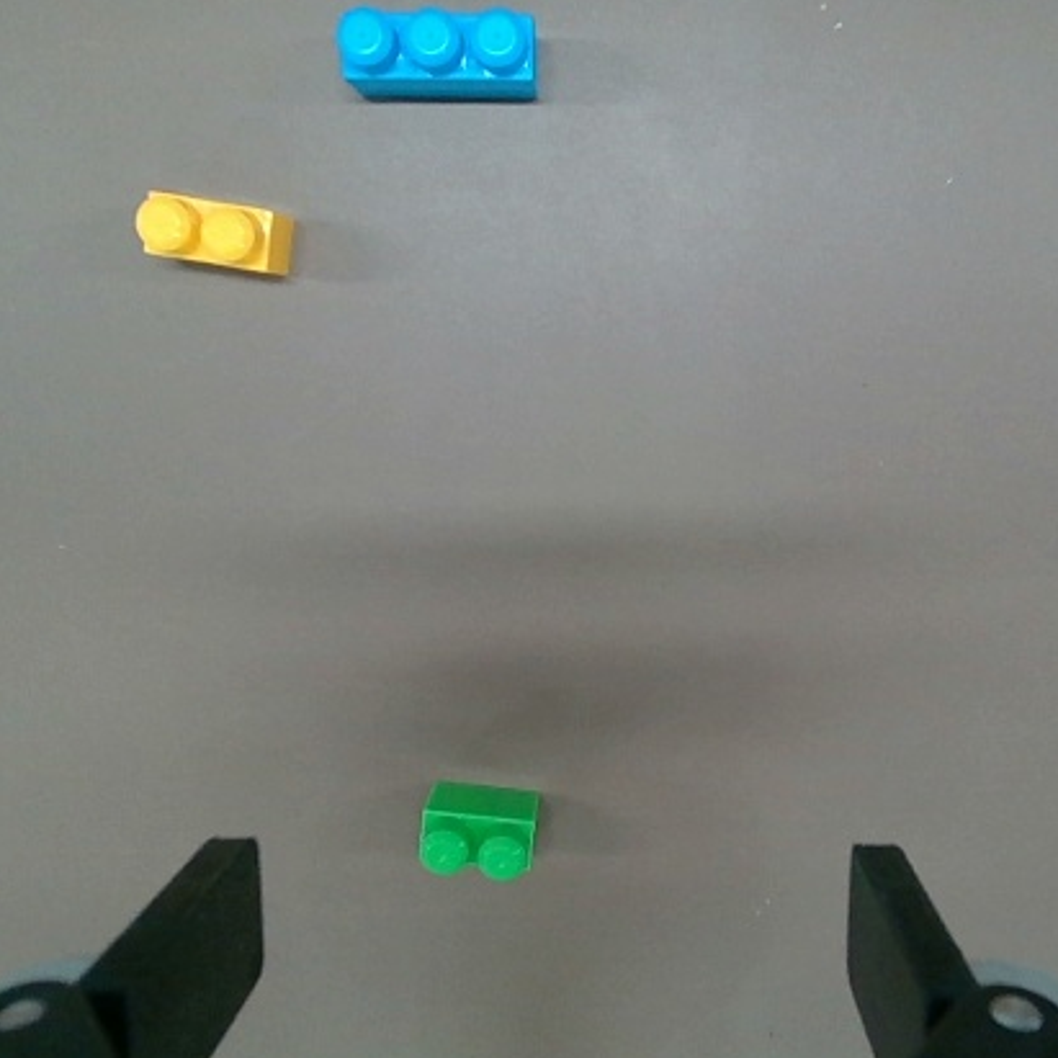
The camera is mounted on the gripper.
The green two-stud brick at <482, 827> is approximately 2.6 inches in width.
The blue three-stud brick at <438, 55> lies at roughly 18.5 inches from the camera.
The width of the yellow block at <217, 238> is 1.3 inches.
